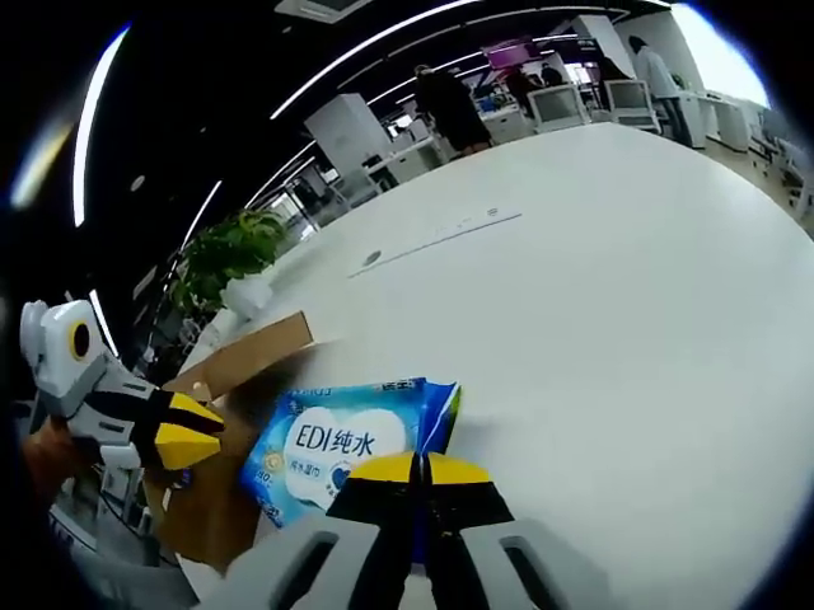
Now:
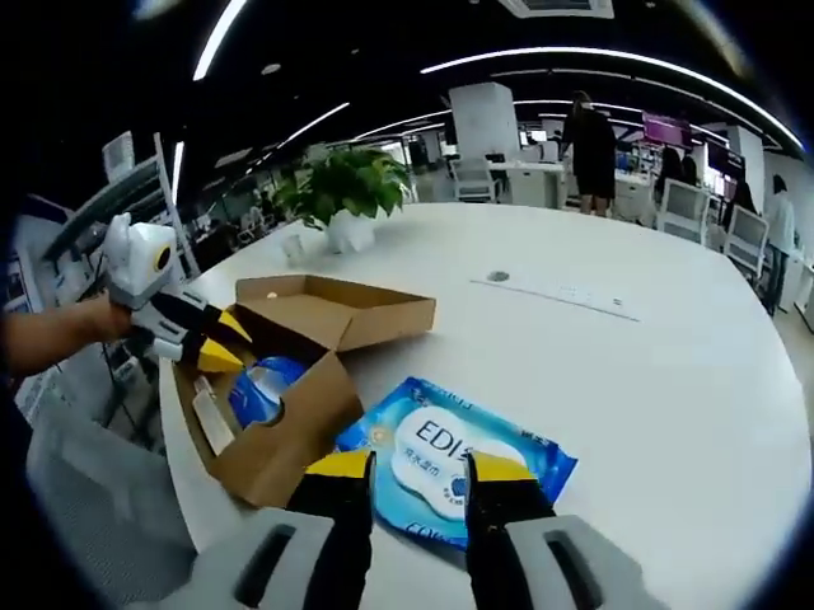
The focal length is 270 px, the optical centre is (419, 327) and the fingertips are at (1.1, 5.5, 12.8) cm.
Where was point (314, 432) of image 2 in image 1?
[232, 482]
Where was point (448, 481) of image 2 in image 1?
[328, 476]
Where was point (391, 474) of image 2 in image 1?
[287, 493]
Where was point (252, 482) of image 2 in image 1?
[203, 545]
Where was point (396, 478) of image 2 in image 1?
[291, 494]
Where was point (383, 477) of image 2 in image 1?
[284, 497]
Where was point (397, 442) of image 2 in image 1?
[286, 460]
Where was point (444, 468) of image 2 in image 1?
[323, 465]
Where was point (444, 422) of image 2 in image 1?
[315, 419]
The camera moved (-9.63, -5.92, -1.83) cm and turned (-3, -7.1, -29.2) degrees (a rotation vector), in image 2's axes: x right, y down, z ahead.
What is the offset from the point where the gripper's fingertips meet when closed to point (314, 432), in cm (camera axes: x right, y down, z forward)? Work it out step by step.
In image 1: (232, 482)
Lens distortion: too large to triangulate
Depth by eye ≈ 21.7 cm
Right of the camera ≈ -9.4 cm
Down from the camera ≈ 9.5 cm
Offset = (right, down, depth) - fingertips = (-9.4, 9.5, 21.7) - (1.1, 5.5, 12.8) = (-10.5, 4.0, 8.9) cm
Between the fingers? no
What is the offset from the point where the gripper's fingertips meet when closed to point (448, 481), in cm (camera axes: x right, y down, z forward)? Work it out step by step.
In image 1: (328, 476)
Lens distortion: too large to triangulate
Depth by eye ≈ 17.1 cm
Right of the camera ≈ 2.1 cm
Down from the camera ≈ 11.1 cm
Offset = (right, down, depth) - fingertips = (2.1, 11.1, 17.1) - (1.1, 5.5, 12.8) = (1.0, 5.6, 4.3) cm
Between the fingers? no
